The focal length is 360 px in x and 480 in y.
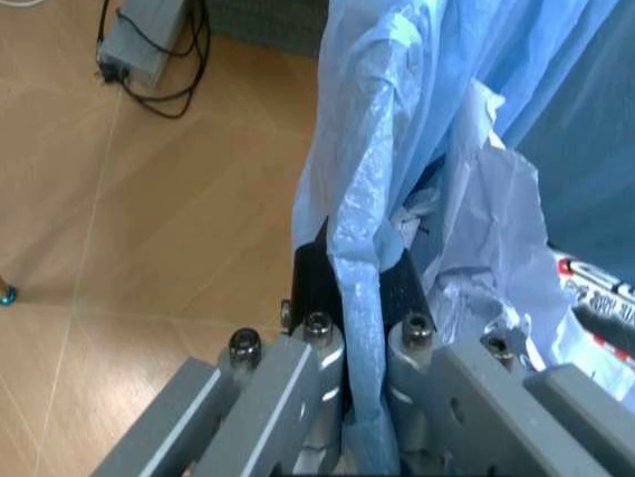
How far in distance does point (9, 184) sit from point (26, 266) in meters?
0.155

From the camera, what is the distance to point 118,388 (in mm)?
732

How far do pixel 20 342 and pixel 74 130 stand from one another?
378 mm

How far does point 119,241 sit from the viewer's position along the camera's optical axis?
0.813 metres

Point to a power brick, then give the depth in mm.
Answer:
(146, 21), 928 mm

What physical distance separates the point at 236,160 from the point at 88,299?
0.405 metres

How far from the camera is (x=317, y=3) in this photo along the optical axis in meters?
1.000

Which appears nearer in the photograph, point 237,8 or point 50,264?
point 50,264

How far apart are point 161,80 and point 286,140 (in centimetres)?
34.4

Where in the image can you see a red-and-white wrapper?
(614, 301)

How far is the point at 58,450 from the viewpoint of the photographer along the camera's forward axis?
680 mm

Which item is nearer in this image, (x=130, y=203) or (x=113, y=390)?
(x=113, y=390)

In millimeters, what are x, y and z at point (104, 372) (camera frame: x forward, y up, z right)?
(733, -203, -431)

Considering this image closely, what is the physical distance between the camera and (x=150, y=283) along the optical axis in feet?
2.630

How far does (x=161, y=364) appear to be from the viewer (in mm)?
760

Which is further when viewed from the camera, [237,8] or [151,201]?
[237,8]

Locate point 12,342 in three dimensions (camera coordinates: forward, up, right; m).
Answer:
(0.713, -0.153, -0.600)

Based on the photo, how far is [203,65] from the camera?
3.238ft

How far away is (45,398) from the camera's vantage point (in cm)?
69.9
